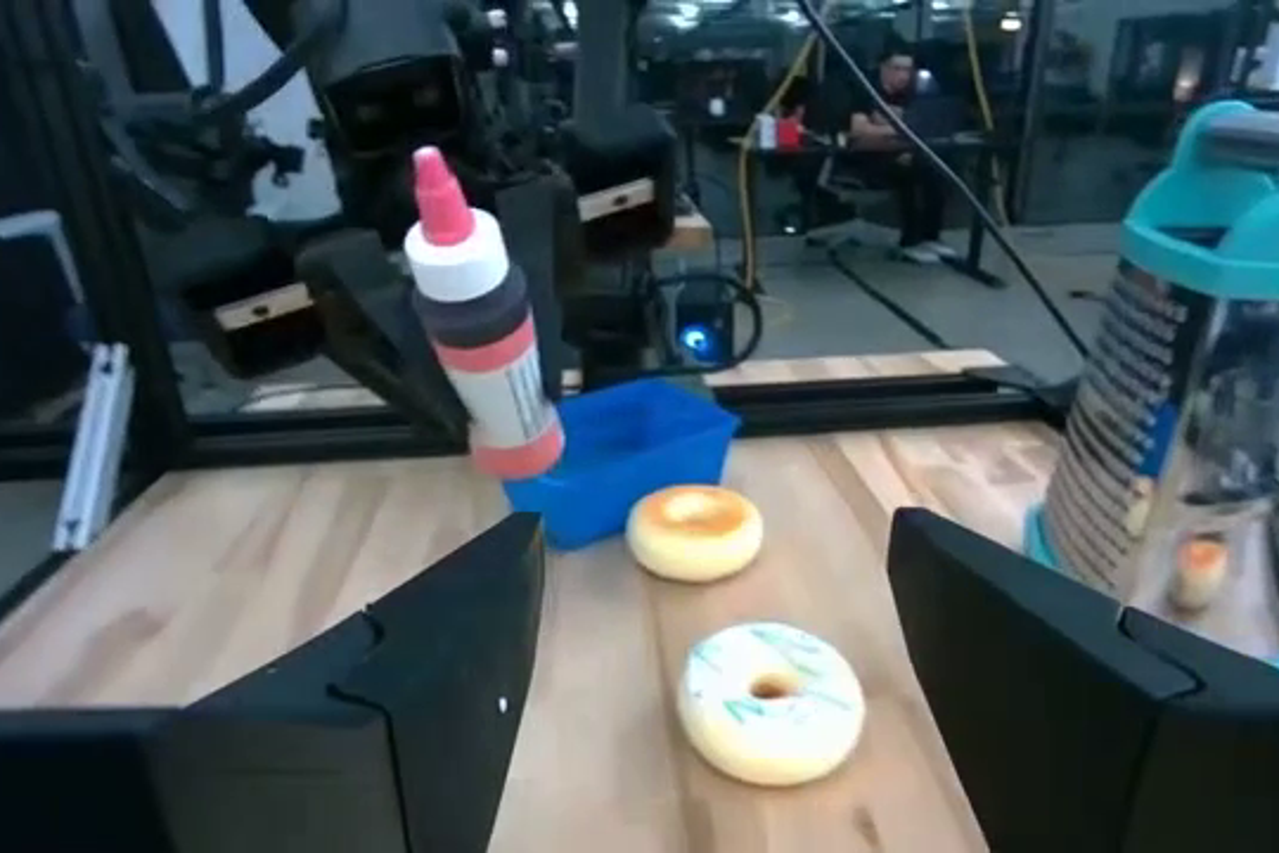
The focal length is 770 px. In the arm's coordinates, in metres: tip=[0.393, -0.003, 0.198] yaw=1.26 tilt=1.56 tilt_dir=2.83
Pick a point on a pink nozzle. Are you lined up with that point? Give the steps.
Pink nozzle: pixel (446, 216)
Spot straight below the gripper: below the picture
Gap right in the picture ≈ -0.065 m
Gap up in the picture ≈ 0.118 m
Picture right, in the arm's axes = (cos(yaw), sin(yaw)) = (cos(1.26), sin(1.26)) = (0.306, 0.952)
Picture up, in the arm's axes = (-sin(yaw), cos(yaw)) = (-0.952, 0.306)
Move = gap right × picture right + gap up × picture up = -0.065 × (0.306, 0.952) + 0.118 × (-0.952, 0.306) = (-0.132, -0.026) m
Goal = tip + move = (0.393, -0.003) + (-0.132, -0.026) = (0.261, -0.029) m
Length of the move = √((-0.132)² + (-0.026)²) = 0.135 m
Lined up (within 0.02 m)? 0.135 ≥ 0.02, so no
